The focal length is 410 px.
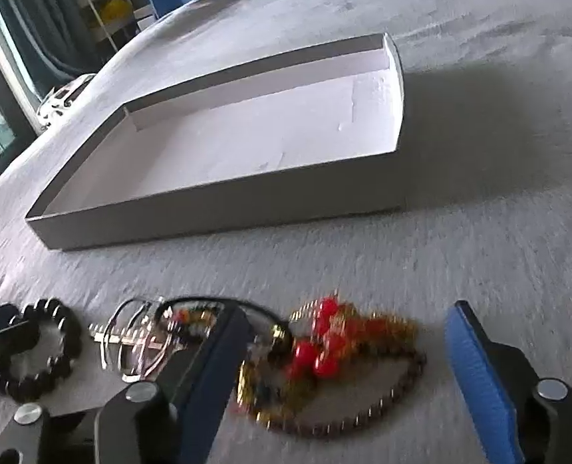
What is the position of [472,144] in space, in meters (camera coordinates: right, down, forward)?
(0.115, -0.054, 0.232)

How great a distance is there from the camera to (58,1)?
5.463 ft

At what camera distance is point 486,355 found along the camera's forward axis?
0.277ft

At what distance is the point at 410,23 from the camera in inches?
16.94

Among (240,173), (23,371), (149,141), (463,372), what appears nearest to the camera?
(463,372)

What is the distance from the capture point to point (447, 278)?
0.563 ft

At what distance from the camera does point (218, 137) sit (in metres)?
0.343

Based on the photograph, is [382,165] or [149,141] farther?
[149,141]

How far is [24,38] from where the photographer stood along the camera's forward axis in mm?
1547

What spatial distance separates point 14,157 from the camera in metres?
1.862

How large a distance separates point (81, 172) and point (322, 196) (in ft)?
0.857

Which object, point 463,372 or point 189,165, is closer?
point 463,372

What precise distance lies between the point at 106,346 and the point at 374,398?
150 mm

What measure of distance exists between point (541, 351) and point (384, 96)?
9.09 inches

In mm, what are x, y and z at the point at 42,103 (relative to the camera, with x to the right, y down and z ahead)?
(-1236, -607, 1707)

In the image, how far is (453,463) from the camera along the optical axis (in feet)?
0.376

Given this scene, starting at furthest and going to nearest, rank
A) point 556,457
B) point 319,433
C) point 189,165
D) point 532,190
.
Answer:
point 189,165 → point 532,190 → point 319,433 → point 556,457

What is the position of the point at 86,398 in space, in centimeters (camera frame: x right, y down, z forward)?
(-10.8, 8.8, 18.7)

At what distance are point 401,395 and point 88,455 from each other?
0.111m

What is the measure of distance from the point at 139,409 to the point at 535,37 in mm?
442

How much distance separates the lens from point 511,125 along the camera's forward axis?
0.234 meters

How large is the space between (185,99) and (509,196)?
0.323 meters

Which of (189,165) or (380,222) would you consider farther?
(189,165)
